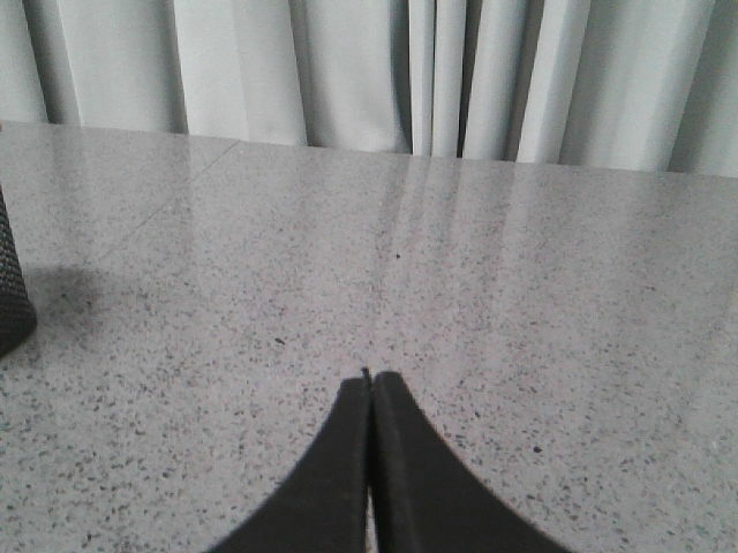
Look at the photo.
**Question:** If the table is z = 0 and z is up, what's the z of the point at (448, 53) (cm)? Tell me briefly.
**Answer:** Its height is 10.0cm.

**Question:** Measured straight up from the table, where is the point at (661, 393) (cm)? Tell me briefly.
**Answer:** Its height is 0.0cm.

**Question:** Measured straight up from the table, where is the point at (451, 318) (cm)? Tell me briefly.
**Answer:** Its height is 0.0cm.

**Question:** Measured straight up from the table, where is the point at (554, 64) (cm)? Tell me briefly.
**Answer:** It's 9.6cm up.

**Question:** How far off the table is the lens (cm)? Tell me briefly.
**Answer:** The camera is at 16.0cm.

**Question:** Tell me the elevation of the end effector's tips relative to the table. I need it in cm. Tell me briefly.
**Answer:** The tips are 8.0cm up.

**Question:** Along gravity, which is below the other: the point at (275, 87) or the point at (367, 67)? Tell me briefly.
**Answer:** It's the point at (275, 87).

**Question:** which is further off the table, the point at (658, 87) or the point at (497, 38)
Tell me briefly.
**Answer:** It's the point at (497, 38).

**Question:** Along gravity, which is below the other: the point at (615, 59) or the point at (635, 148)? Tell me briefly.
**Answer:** It's the point at (635, 148).

